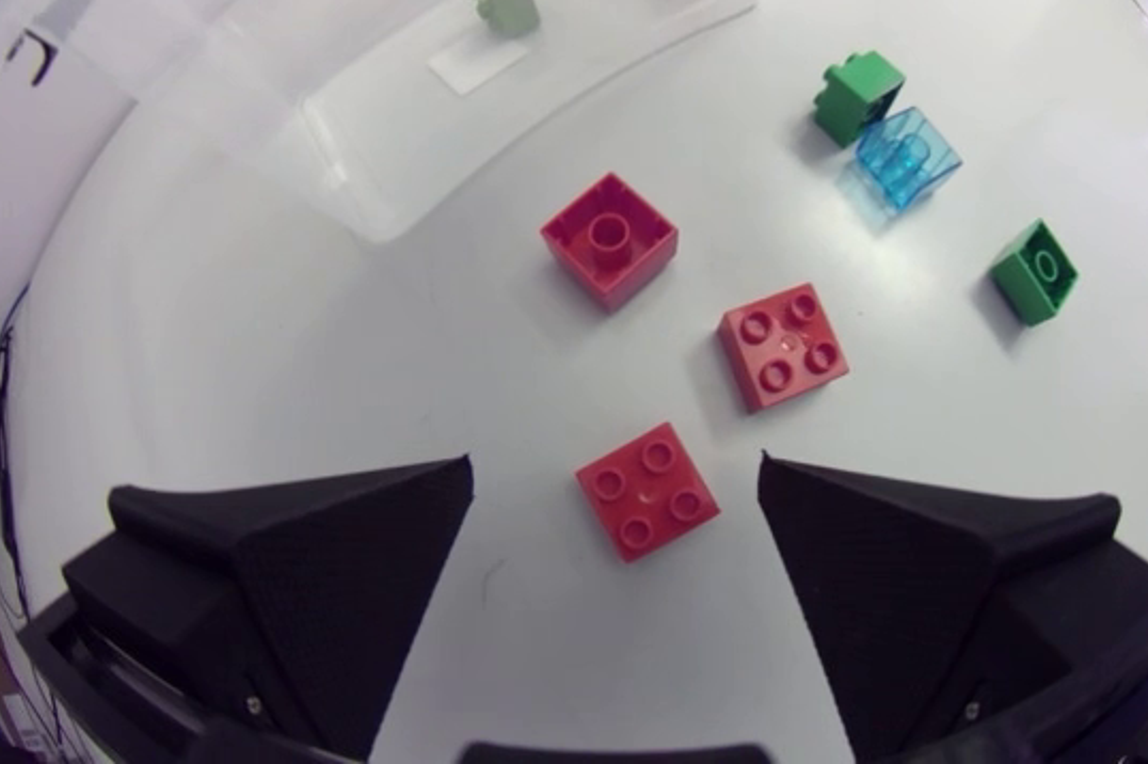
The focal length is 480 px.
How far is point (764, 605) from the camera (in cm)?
13.9
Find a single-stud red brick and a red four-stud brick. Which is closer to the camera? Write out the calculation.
Single-stud red brick: at (607, 237), depth ≈ 15.7 cm
Red four-stud brick: at (649, 491), depth ≈ 13.3 cm
Depths: 13.3 < 15.7
Closer: red four-stud brick
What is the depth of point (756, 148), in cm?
17.8
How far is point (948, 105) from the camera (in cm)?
17.9
